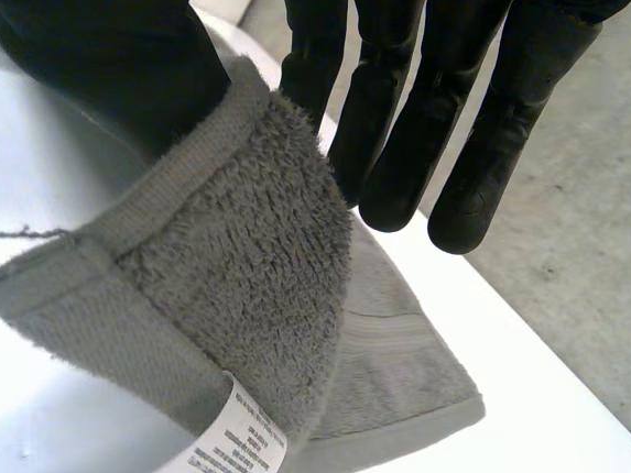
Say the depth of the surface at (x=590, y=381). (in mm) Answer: 581 mm
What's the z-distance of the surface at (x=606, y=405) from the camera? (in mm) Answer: 572 mm
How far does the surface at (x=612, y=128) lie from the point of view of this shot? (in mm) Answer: 556 mm
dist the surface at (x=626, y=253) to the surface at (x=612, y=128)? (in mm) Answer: 165 mm
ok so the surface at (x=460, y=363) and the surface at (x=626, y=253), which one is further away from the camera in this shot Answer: the surface at (x=626, y=253)
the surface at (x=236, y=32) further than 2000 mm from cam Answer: no
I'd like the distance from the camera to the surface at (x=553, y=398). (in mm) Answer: 491 mm
